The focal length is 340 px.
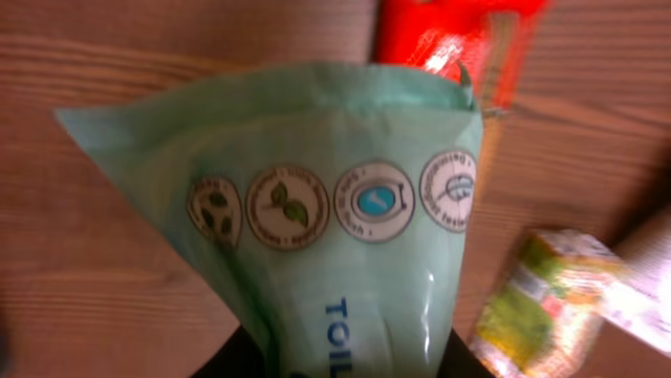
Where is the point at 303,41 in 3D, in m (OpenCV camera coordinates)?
(-0.020, -0.090, 0.207)

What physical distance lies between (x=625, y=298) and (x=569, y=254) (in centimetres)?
6.3

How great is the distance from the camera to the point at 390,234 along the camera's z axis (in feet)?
0.221

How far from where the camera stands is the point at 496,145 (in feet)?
0.777

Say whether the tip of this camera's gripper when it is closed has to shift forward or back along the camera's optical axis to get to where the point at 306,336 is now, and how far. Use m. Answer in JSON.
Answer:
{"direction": "back", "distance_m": 0.032}

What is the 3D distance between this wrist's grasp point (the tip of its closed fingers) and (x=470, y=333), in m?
0.257

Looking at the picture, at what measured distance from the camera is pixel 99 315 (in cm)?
27.7

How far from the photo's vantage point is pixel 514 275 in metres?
0.266

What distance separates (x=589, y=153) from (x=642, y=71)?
5.9 centimetres

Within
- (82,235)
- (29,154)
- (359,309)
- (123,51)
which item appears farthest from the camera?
(82,235)

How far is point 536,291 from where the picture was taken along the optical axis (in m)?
0.249

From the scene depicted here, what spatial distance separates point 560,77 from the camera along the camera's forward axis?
8.70 inches

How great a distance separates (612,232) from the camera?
0.268m

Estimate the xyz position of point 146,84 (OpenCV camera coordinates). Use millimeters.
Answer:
(-119, -66, 212)

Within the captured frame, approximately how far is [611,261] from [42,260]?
16.39 inches

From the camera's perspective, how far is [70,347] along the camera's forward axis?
28.8cm

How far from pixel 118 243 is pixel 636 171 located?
388 millimetres

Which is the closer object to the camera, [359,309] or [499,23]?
[359,309]

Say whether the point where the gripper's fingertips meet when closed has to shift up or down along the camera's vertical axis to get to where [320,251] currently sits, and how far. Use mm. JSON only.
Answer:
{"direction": "up", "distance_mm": 22}

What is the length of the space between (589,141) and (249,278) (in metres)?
0.265

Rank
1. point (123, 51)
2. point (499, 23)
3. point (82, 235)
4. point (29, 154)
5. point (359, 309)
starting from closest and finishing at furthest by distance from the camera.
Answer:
point (359, 309) → point (499, 23) → point (123, 51) → point (29, 154) → point (82, 235)

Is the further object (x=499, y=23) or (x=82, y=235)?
(x=82, y=235)

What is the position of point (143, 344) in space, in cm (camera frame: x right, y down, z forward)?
(-16.7, 13.3, 29.0)

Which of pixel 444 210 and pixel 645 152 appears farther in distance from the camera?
pixel 645 152

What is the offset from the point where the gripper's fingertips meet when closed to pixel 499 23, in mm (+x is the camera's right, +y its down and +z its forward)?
(85, -119, 79)

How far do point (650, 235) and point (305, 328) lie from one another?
0.977 ft

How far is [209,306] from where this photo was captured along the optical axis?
278mm
